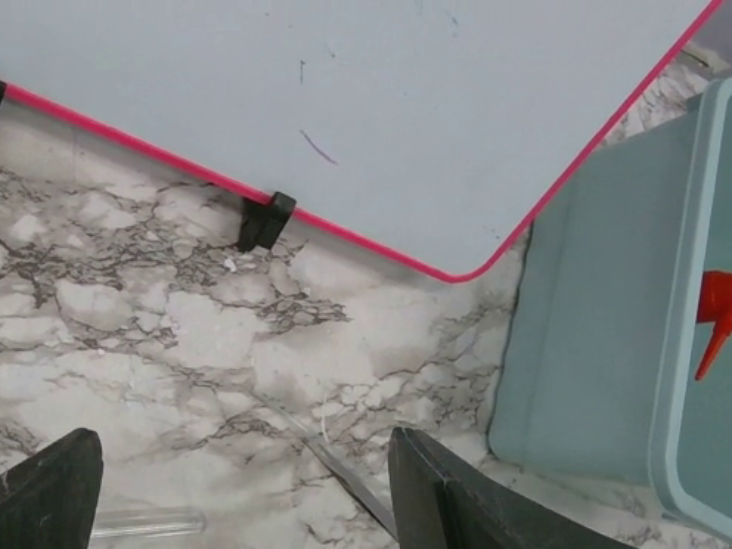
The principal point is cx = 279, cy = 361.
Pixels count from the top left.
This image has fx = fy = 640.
vector from the fingertips to the red nozzle, camera axes (x right, y down, z forward), in centimeters?

(28.8, -6.1, 24.8)

